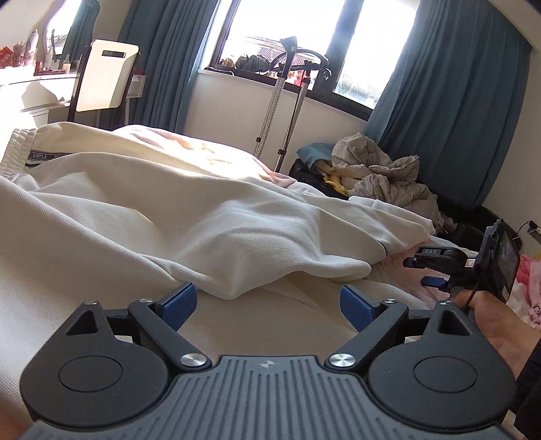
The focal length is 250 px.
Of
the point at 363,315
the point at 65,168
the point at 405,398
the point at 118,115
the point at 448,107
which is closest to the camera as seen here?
the point at 405,398

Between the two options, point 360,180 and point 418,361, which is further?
point 360,180

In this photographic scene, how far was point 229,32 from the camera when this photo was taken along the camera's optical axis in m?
1.442

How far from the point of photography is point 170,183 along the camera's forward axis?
0.253m

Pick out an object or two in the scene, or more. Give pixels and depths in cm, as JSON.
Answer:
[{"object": "cream garment", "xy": [169, 220], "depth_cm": 24.0}]

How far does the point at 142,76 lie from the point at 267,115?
0.890 metres

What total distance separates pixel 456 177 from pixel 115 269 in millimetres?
2072

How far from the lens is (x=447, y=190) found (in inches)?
61.05

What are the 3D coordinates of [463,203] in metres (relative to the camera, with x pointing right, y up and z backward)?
(1.562, 0.179, -1.588)

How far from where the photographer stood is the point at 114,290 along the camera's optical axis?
0.518 feet

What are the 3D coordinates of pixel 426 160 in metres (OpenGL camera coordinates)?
(1.092, 0.452, -1.463)

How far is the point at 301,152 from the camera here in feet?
4.606

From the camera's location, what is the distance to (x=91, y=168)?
23.0 centimetres

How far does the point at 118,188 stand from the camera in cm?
23.4

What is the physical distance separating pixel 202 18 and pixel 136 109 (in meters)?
0.775

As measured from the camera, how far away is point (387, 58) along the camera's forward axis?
1.368 meters

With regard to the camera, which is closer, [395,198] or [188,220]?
[188,220]

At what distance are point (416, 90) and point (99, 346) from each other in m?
1.821
